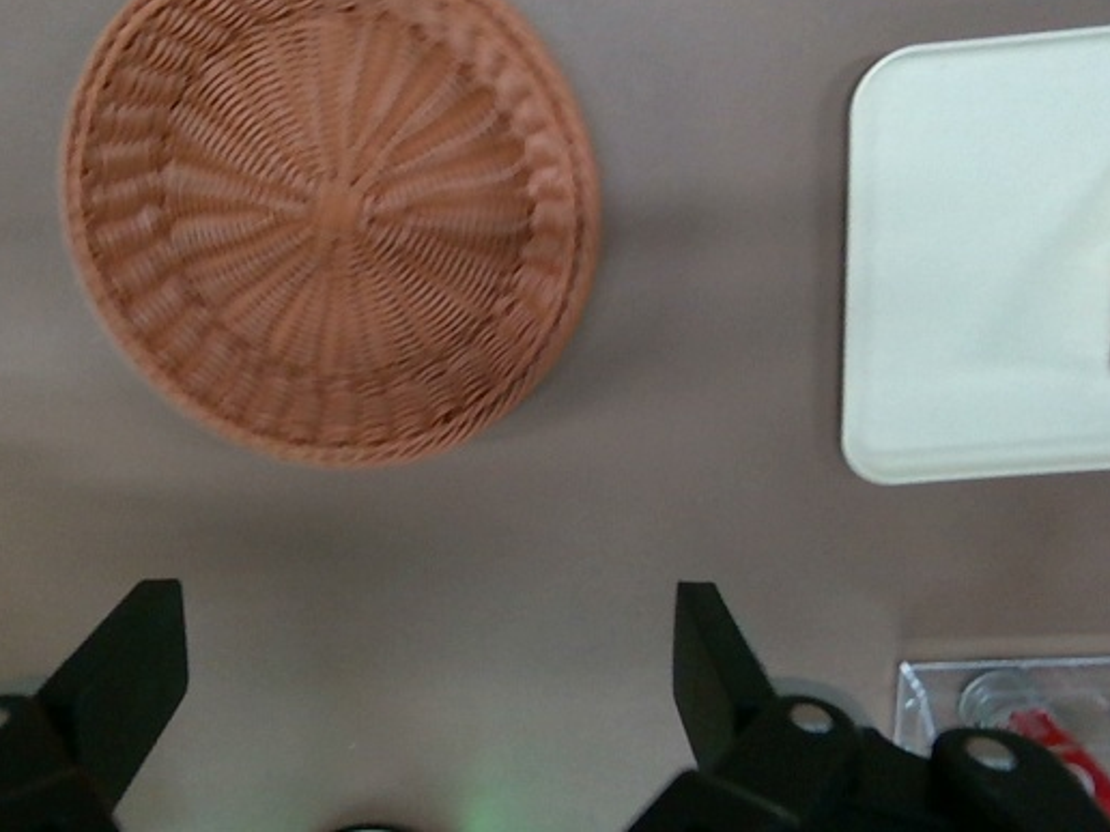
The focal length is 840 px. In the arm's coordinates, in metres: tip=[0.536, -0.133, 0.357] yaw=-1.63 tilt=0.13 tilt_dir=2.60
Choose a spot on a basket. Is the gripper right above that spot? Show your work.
Basket: pixel (330, 194)
Spot straight below the gripper: (510, 254)
Gap right in the image ≈ -0.104 m
Gap up in the image ≈ 0.034 m
Image right, in the arm's axes = (cos(yaw), sin(yaw)) = (cos(-1.63), sin(-1.63)) = (-0.059, -0.998)
Image up, in the arm's axes = (-sin(yaw), cos(yaw)) = (0.998, -0.059)
Move = gap right · image right + gap up · image up = -0.104 · (-0.059, -0.998) + 0.034 · (0.998, -0.059) = (0.040, 0.102) m
Target = tip + move = (0.536, -0.133) + (0.040, 0.102) = (0.576, -0.031) m
Length of the move = √(0.040² + 0.102²) = 0.110 m
Lined up (within 0.02 m)? 0.110 ≥ 0.02, so no
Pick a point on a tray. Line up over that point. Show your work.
Tray: pixel (975, 252)
Spot straight below the gripper: (510, 254)
Gap right in the image ≈ 0.274 m
Gap up in the image ≈ -0.002 m
Image right, in the arm's axes = (cos(yaw), sin(yaw)) = (cos(-1.63), sin(-1.63)) = (-0.059, -0.998)
Image up, in the arm's axes = (-sin(yaw), cos(yaw)) = (0.998, -0.059)
Move = gap right · image right + gap up · image up = 0.274 · (-0.059, -0.998) + (-0.002) · (0.998, -0.059) = (-0.018, -0.273) m
Target = tip + move = (0.536, -0.133) + (-0.018, -0.273) = (0.518, -0.406) m
Length of the move = √((-0.018)² + (-0.273)²) = 0.274 m
Lined up before the move (within 0.02 m)? 0.274 ≥ 0.02, so no
